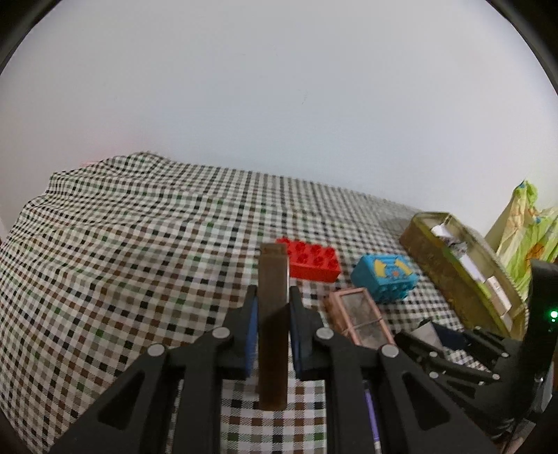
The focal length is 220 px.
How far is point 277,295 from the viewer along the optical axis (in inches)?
4.28

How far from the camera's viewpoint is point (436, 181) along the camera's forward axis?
0.387 meters

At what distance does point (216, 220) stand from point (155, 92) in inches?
10.44

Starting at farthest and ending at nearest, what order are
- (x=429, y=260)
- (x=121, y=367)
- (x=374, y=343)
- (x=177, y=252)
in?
(x=429, y=260), (x=177, y=252), (x=374, y=343), (x=121, y=367)

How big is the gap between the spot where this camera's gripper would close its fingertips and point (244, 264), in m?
0.070

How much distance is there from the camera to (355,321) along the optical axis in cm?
15.2

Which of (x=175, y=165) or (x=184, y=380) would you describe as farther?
(x=175, y=165)

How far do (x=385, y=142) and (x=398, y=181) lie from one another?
0.098 meters

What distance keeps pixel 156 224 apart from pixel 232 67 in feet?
0.859

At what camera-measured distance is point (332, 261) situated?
7.64 inches

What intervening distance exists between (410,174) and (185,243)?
44.4 centimetres

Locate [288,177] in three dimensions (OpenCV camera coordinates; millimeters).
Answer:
(26, -108, 376)

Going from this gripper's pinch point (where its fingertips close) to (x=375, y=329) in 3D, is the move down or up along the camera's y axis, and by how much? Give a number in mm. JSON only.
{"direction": "down", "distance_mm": 40}

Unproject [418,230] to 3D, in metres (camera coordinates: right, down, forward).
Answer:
(0.205, -0.010, 0.255)

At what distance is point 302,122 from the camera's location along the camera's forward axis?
319 millimetres

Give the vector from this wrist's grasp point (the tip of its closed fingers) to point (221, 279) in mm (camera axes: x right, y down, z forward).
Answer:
(-45, 1, 45)

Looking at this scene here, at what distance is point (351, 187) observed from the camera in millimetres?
399

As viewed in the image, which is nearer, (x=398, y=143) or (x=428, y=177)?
(x=398, y=143)

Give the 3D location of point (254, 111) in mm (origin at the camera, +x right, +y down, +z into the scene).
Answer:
(-32, -204, 304)

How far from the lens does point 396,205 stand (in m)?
0.412

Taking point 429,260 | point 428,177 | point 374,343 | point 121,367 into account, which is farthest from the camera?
point 428,177

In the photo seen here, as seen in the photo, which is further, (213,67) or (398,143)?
(398,143)

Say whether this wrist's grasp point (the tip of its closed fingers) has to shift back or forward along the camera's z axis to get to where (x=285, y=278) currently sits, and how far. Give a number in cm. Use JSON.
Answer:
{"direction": "back", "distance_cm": 2.1}

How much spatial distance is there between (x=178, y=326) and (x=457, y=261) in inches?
12.29

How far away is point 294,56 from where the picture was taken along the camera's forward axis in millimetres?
240

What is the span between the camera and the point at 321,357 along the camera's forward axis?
7.1cm

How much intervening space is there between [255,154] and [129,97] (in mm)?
267
